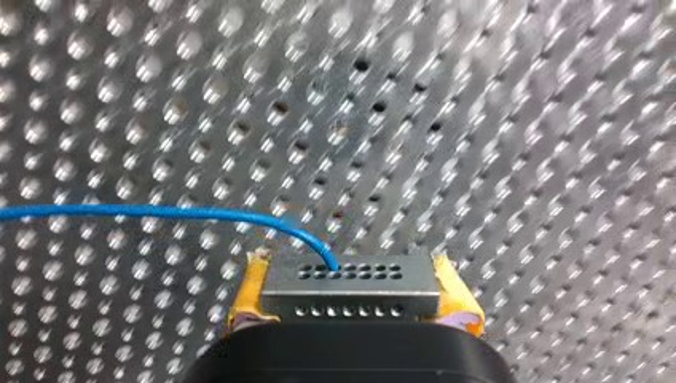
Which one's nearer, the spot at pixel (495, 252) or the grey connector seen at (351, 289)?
grey connector seen at (351, 289)
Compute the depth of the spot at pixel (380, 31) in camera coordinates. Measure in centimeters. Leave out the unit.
19.8
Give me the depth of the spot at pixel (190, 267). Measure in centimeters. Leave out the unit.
24.5
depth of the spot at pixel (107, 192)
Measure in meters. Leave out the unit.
0.227
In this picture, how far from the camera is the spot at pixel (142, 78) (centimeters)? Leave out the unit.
20.5
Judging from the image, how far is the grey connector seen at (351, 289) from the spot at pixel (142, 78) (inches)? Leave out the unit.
5.8
